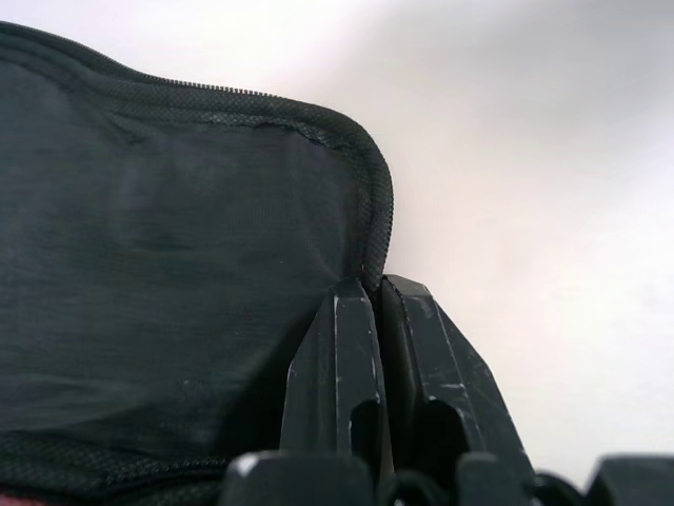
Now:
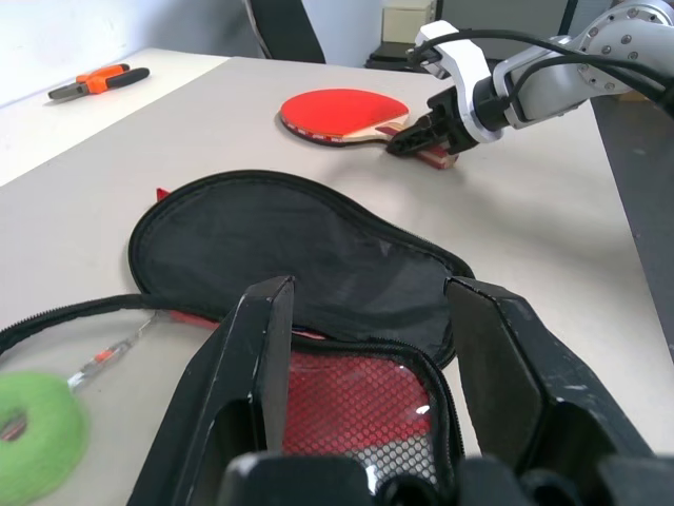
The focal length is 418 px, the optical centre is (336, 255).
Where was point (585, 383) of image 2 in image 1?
on the gripper
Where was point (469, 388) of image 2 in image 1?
on the gripper
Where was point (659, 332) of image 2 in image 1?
out of view
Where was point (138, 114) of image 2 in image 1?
out of view
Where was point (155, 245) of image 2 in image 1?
out of view
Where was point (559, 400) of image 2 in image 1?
on the gripper
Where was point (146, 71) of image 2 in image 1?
out of view
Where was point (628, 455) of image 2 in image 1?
on the gripper
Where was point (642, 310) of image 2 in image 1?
out of view
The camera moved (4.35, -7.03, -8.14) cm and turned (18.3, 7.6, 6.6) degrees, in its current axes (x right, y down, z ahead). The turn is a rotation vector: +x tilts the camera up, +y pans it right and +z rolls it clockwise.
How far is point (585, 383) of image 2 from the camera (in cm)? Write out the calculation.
Match in image 1: it moves with the camera, so can't triangulate
Depth: about 6.4 cm
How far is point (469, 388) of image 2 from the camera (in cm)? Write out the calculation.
Match in image 1: it moves with the camera, so can't triangulate
Depth: about 8.7 cm
